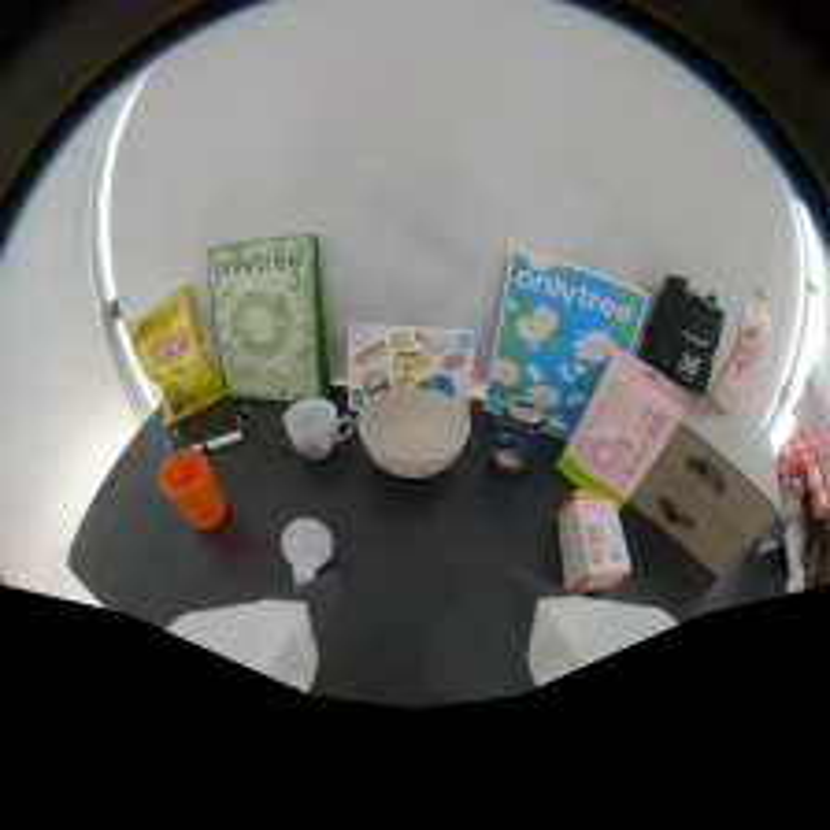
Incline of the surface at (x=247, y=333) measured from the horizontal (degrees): 83
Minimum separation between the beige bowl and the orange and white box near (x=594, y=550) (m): 0.146
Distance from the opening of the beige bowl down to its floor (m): 0.065
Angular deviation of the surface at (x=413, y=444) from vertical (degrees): 84
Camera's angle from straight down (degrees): 51
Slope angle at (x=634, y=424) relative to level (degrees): 75
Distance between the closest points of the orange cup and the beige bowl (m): 0.189
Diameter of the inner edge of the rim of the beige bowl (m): 0.140
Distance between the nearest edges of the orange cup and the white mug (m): 0.114
